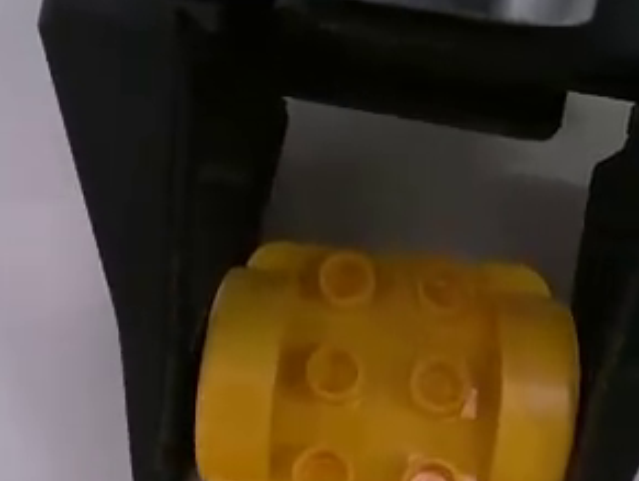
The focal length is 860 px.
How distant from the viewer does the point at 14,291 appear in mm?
165

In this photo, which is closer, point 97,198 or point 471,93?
point 97,198

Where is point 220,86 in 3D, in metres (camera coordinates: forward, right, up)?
(0.124, -0.014, 0.021)

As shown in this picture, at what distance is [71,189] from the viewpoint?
17.5 centimetres

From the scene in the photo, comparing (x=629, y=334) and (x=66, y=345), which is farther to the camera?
(x=66, y=345)

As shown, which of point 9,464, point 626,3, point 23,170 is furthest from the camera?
point 23,170

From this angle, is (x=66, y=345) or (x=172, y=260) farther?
(x=66, y=345)

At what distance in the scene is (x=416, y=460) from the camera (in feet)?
0.414

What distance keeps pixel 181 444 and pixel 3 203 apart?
0.067m

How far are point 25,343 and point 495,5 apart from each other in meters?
0.117

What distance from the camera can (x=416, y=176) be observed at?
0.176 m

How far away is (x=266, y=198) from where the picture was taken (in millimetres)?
167

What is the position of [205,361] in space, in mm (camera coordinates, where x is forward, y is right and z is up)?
(129, -17, -18)

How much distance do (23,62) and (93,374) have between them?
7.4cm

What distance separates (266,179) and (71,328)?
46 millimetres

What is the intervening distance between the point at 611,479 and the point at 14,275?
11.4 cm

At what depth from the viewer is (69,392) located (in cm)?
15.5

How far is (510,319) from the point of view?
0.432 ft

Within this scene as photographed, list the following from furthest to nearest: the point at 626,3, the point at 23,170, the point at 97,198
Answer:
the point at 23,170 → the point at 97,198 → the point at 626,3

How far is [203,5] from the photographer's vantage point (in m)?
0.112

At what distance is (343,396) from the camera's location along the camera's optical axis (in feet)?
0.423

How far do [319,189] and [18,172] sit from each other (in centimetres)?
6.1

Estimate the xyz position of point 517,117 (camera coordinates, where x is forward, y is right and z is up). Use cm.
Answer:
(15.4, 3.5, 2.2)
